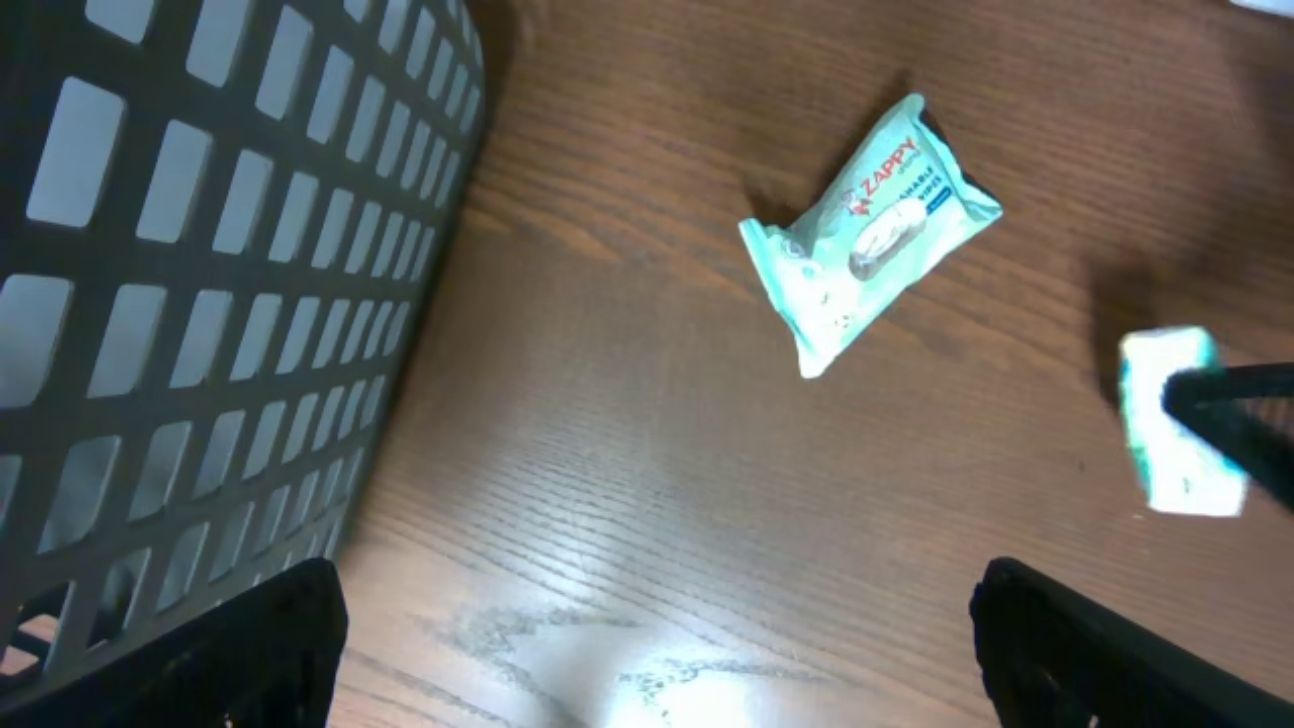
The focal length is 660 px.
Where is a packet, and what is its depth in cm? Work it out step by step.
Pixel: (904, 205)
Opposite edges: (772, 305), (957, 164)
Apparent size = sqrt((957 - 772)^2 + (305 - 164)^2) = 233 px
True size ≈ 10.5 cm
Depth = focal length * true size / apparent size = 660 * 10.5 / 233 = 29.7 cm
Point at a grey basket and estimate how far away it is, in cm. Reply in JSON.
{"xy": [239, 134], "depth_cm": 15.8}
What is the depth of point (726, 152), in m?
0.340
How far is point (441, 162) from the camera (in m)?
0.294
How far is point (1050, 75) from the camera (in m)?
0.327
